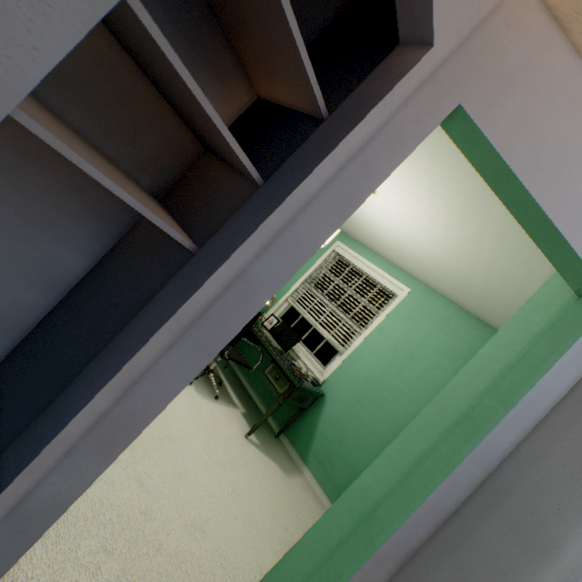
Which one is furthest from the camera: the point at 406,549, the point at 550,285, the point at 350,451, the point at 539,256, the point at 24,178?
the point at 350,451

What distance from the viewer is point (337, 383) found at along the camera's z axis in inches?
134

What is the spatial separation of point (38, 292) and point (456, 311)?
3479 millimetres

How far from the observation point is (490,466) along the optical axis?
1.06m

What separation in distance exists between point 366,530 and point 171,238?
1.32 m

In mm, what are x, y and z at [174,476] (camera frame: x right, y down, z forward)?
(-723, 1150, 1800)

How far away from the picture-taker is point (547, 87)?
0.93 meters

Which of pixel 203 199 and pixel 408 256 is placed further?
pixel 408 256

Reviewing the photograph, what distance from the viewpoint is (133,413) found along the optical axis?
881 mm

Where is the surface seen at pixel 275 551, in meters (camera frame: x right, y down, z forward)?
(-0.11, 1.75, 1.95)

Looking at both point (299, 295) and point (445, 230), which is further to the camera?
point (299, 295)

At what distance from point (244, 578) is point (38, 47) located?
89.8 inches

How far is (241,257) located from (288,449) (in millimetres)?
3140

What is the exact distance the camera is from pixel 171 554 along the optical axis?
4.65 feet

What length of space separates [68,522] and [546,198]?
2186 millimetres

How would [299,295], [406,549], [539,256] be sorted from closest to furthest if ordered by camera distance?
[406,549] → [539,256] → [299,295]

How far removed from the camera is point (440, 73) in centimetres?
88

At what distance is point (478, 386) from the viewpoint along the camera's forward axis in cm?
135

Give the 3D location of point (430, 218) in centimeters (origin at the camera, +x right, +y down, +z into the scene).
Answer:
(110, -57, 229)

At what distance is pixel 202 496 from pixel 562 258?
7.38ft

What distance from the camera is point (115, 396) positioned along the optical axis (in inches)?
33.7

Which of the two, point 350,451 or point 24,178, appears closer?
point 24,178

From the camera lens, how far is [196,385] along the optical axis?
2926 mm
